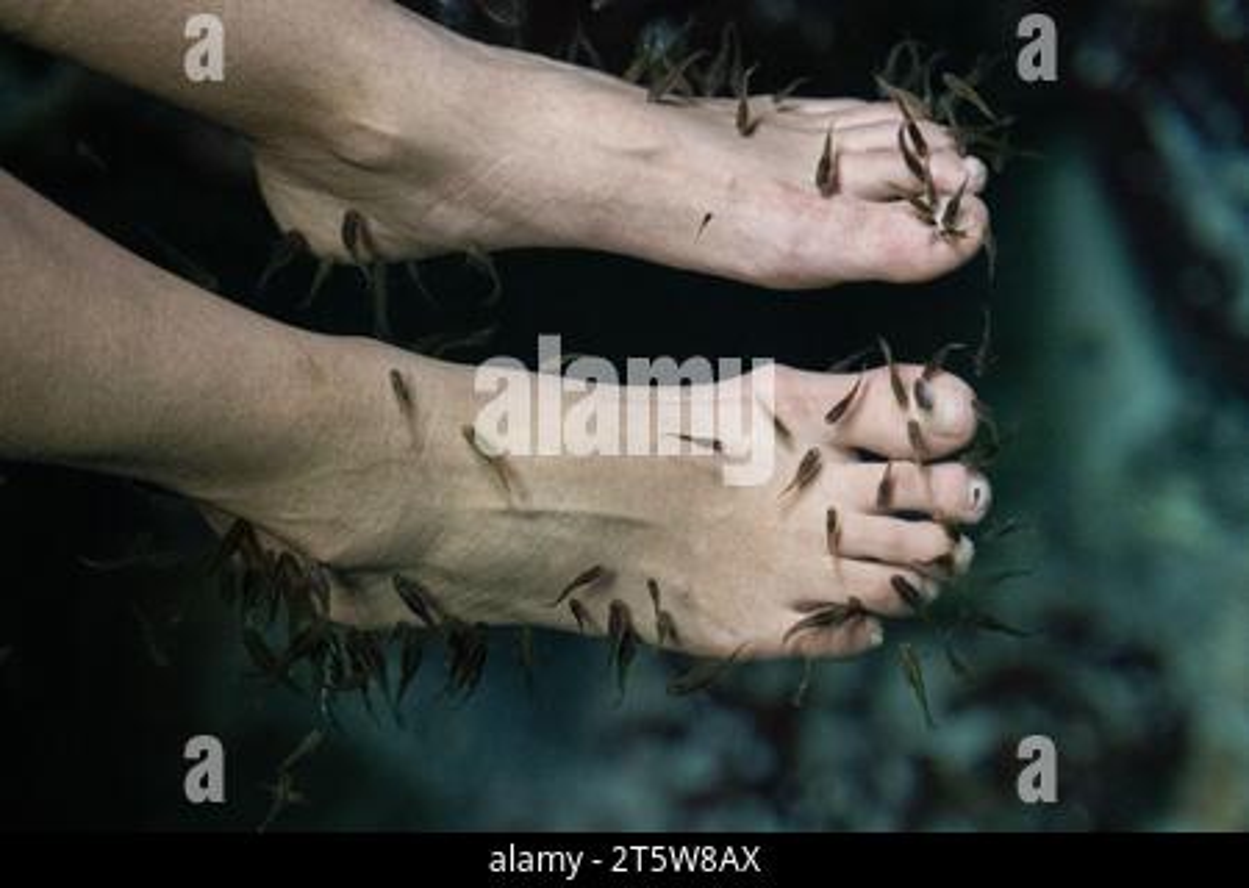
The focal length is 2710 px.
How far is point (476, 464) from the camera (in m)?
0.75
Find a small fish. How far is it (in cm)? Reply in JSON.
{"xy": [623, 642], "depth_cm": 78.1}
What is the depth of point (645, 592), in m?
0.78
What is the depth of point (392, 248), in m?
0.80
